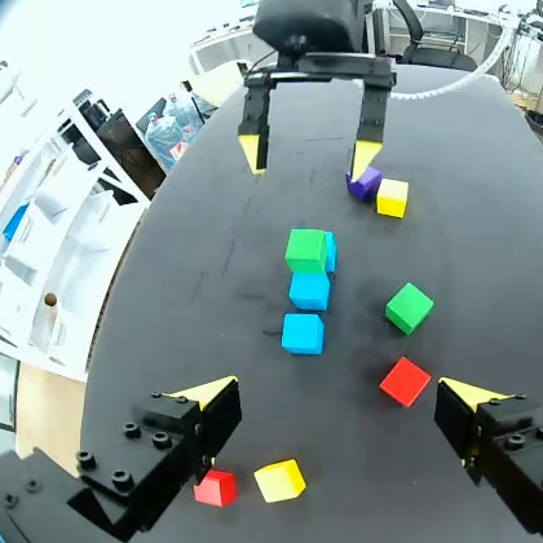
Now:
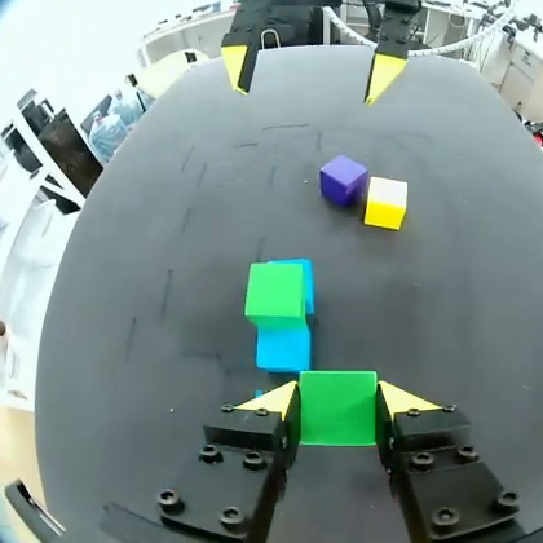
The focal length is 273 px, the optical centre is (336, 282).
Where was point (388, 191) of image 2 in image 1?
[393, 189]
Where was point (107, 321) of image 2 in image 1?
[178, 275]
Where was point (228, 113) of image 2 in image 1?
[279, 125]
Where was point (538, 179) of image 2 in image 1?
[536, 180]
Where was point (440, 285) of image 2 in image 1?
[430, 257]
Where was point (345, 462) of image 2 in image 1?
[344, 379]
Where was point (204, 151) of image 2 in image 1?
hidden
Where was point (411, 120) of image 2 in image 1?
[426, 133]
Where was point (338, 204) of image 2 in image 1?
[358, 198]
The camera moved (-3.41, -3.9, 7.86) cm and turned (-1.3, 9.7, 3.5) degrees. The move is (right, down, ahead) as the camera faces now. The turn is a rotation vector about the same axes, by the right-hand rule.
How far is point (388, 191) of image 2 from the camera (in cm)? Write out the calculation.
In image 1: (393, 189)
Lens distortion: too large to triangulate
Depth by eye ≈ 20.8 cm
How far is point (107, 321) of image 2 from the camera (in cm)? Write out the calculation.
In image 1: (178, 275)
Lens distortion: too large to triangulate
Depth by eye ≈ 19.0 cm
